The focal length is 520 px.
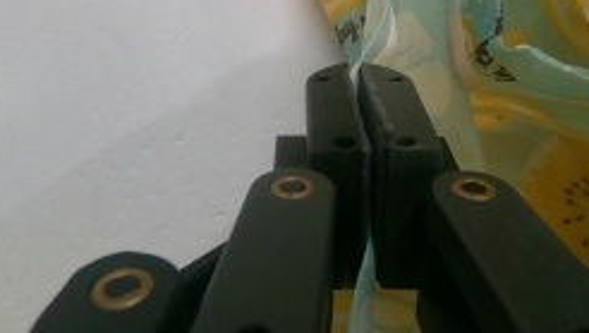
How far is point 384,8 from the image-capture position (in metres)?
0.116

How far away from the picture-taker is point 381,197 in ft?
0.276

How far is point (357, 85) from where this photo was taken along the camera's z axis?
0.106 meters

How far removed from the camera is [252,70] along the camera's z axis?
135mm

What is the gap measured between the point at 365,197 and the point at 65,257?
0.065 m

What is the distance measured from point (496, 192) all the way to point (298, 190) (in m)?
0.029

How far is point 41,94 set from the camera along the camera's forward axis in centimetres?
12.1

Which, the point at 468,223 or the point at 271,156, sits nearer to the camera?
the point at 468,223

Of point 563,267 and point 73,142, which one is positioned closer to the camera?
point 563,267

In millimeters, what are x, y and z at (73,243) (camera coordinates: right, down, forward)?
(-46, 16, 112)

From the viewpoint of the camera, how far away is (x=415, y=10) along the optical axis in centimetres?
12.1

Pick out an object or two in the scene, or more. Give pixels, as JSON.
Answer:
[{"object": "lemon fabric", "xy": [578, 75]}]

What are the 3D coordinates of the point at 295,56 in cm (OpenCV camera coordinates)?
(0.0, -3.0, 13.9)

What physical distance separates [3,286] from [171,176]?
0.039 m

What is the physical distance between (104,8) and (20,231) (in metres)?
0.058

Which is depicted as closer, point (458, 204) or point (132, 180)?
point (458, 204)

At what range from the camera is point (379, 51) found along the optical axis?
117mm

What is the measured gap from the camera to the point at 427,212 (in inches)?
3.04
